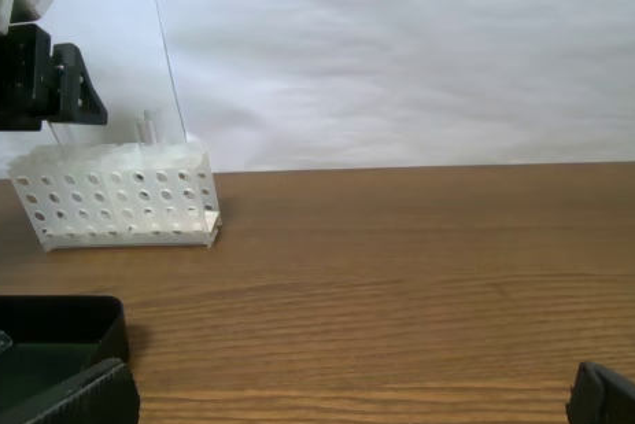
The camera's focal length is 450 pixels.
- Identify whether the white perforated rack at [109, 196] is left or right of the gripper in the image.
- Left.
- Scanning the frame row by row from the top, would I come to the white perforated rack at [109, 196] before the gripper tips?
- Yes.
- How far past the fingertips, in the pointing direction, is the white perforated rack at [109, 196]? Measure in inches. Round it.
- Approximately 12 inches.
